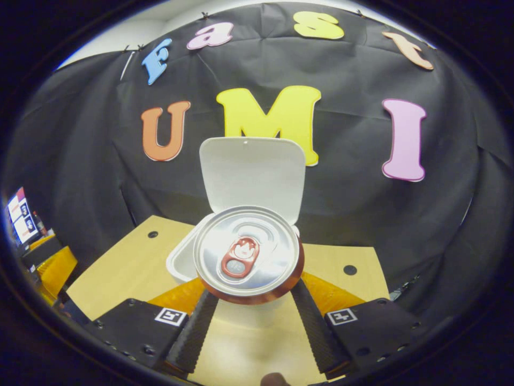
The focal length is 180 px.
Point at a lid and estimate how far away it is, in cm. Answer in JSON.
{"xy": [252, 166], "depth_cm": 26.3}
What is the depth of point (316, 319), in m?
0.07
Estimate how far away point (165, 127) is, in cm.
57.8
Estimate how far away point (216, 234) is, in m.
0.11
